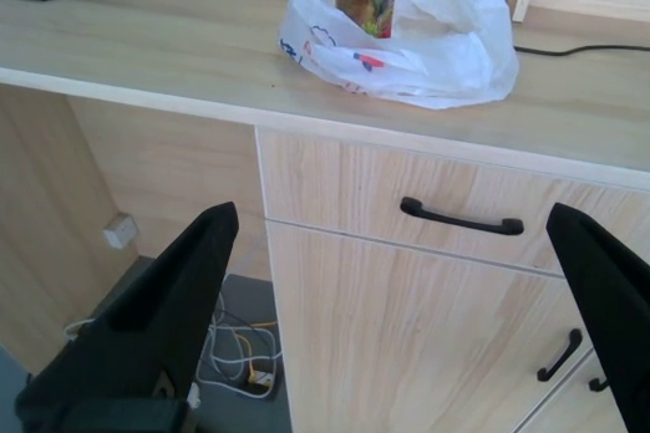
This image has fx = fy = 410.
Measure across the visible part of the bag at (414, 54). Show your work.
Physical size ≈ 24.1 cm
Opposite edges: (290, 54), (516, 54)
Size in pixels = 516 - 290 = 226 px
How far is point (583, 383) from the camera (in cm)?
60.7
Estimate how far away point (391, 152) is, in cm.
40.3
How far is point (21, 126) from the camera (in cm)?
91.5
